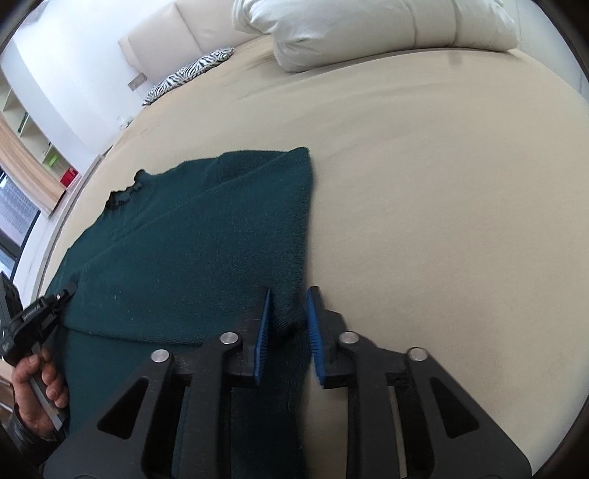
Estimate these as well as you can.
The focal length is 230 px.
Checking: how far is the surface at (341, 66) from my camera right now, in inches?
10.8 in.
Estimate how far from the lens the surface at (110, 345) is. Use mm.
136 mm.
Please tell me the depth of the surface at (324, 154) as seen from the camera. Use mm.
161 mm.
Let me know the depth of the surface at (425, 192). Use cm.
11.4 cm.
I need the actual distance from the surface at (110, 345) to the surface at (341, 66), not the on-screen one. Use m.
0.450 m.
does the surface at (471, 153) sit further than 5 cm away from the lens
Yes.
